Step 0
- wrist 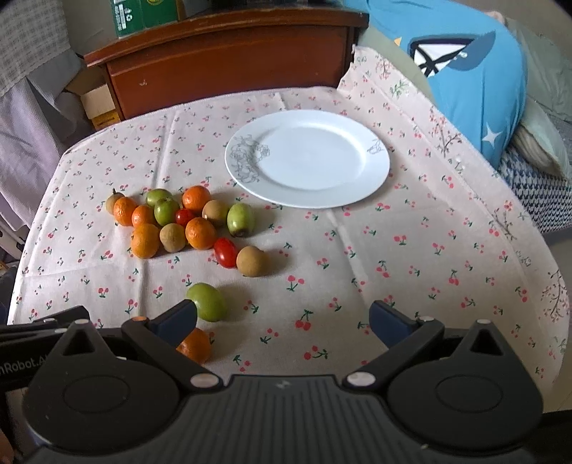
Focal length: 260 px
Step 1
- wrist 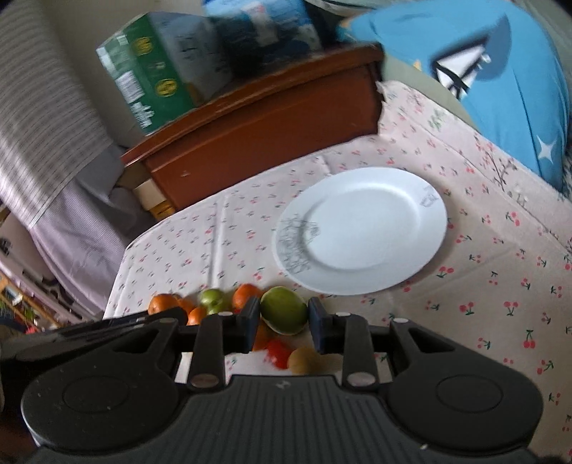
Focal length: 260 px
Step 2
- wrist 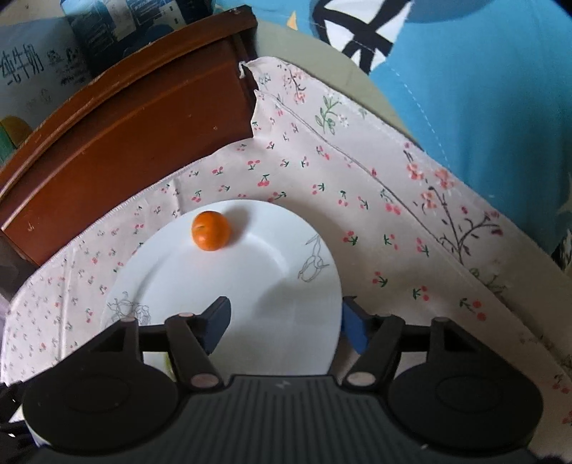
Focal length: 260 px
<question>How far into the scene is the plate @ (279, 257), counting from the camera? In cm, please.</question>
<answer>19.4</answer>
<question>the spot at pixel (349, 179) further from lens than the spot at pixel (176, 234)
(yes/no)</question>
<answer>No</answer>
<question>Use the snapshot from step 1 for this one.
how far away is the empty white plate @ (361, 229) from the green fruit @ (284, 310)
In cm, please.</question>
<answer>19.1</answer>
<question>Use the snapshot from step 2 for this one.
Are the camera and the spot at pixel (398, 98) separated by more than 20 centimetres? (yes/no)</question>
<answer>No</answer>
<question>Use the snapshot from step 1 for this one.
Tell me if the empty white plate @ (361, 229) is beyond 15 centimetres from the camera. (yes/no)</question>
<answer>Yes</answer>
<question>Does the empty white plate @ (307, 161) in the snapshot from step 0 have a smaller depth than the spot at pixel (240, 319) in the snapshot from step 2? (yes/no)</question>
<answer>No</answer>
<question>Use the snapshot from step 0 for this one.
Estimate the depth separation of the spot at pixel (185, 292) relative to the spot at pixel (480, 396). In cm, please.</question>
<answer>18.6</answer>
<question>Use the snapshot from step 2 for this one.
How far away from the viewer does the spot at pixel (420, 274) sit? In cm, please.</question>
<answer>15.1</answer>
